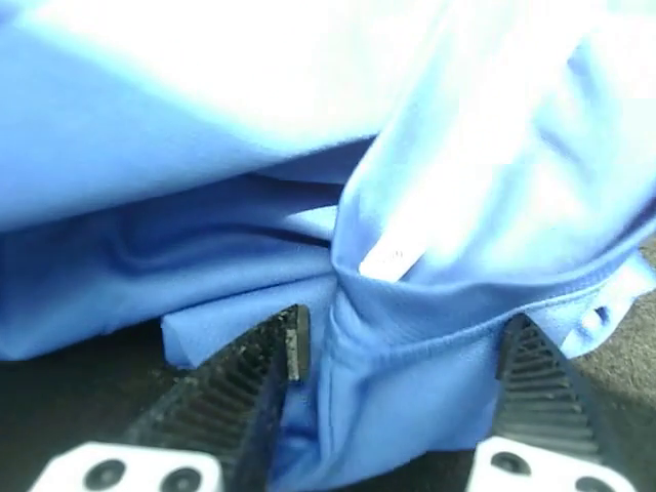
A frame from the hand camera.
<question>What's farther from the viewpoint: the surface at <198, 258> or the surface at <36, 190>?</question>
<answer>When the surface at <198, 258> and the surface at <36, 190> are compared by camera distance, the farther is the surface at <198, 258>.</answer>
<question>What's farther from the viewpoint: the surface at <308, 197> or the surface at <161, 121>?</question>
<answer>When the surface at <308, 197> and the surface at <161, 121> are compared by camera distance, the farther is the surface at <308, 197>.</answer>
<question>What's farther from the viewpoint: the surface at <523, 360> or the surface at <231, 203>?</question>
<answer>When the surface at <523, 360> and the surface at <231, 203> are compared by camera distance, the farther is the surface at <231, 203>.</answer>
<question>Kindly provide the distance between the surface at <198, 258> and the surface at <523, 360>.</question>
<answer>The surface at <523, 360> lies at a distance from the surface at <198, 258> of about 99 millimetres.</answer>
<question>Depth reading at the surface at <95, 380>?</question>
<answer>In camera coordinates, the surface at <95, 380> has a depth of 182 millimetres.</answer>
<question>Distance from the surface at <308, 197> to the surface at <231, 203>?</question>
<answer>The 3D distance between the surface at <231, 203> and the surface at <308, 197> comes to 25 millimetres.</answer>
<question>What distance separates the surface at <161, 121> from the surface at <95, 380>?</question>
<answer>Straight-line distance, the surface at <161, 121> to the surface at <95, 380>: 122 millimetres.</answer>
